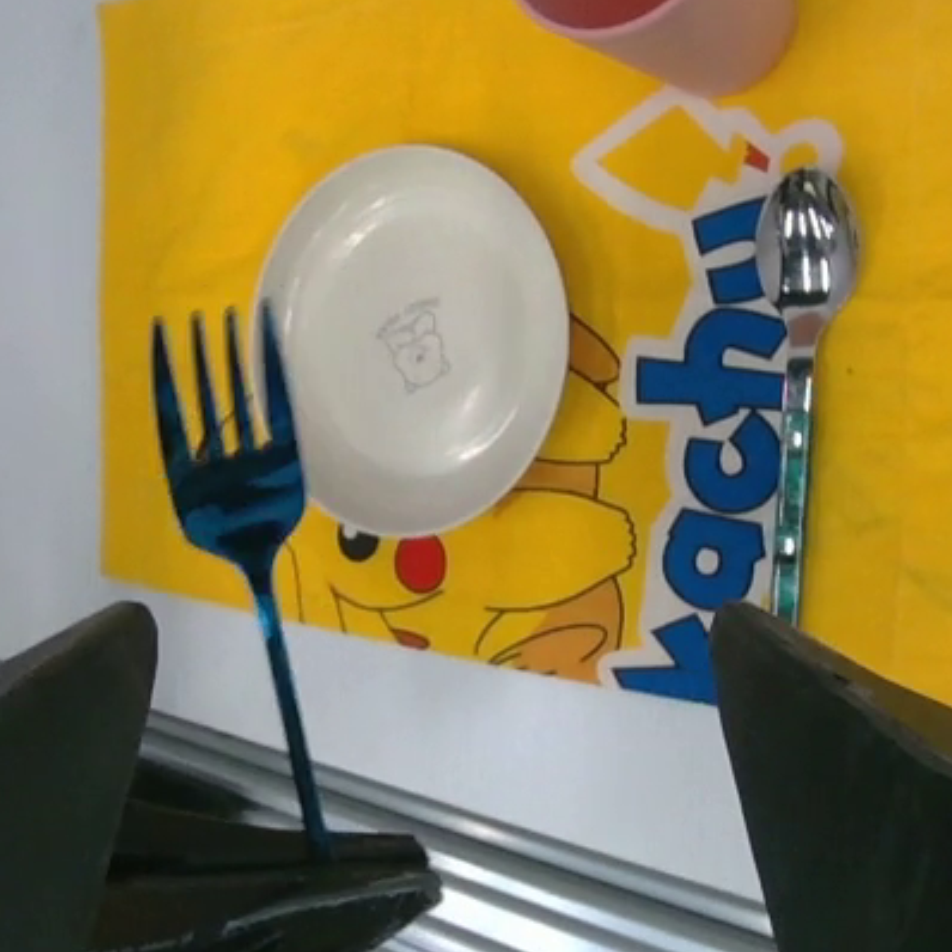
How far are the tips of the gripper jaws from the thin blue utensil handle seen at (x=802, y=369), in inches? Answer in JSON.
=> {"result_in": 11.7}
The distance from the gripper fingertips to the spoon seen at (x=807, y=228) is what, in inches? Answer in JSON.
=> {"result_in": 11.6}
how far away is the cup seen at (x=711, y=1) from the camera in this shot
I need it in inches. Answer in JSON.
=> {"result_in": 12.0}
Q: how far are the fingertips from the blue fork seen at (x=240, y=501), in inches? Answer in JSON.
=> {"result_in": 3.9}
